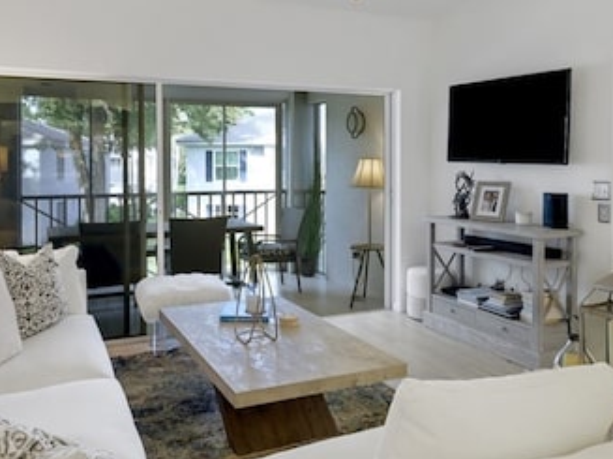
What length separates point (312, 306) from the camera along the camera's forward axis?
18.1 ft

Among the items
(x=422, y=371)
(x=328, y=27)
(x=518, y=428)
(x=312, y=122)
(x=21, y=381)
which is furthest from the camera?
(x=312, y=122)

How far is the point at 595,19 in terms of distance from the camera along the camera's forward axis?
385 cm

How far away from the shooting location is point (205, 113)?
19.6 feet

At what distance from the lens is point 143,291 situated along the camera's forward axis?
3.74 meters

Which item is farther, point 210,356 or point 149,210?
point 149,210

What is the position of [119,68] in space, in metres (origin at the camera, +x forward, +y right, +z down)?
(3.99, -1.34, -1.15)

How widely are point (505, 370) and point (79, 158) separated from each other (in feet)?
10.7

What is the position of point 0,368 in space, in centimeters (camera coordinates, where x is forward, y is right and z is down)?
(231, -125, 56)

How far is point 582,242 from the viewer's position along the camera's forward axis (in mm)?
4099

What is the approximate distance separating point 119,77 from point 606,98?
328 centimetres

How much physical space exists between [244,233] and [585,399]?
4.93 metres

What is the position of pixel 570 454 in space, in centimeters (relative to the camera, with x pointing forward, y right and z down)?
(115, 49, 42)

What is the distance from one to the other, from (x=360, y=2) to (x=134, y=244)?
2644 millimetres

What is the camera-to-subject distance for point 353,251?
5.89 m

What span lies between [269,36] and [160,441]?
3118 millimetres

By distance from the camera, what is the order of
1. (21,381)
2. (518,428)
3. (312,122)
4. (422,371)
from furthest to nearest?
(312,122) → (422,371) → (21,381) → (518,428)

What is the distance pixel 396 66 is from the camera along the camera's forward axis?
16.6 ft

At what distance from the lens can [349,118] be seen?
6128mm

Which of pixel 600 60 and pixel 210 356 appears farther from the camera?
pixel 600 60

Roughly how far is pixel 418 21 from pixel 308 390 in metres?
3.92

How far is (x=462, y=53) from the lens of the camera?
4.87 m

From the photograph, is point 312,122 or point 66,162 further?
point 312,122
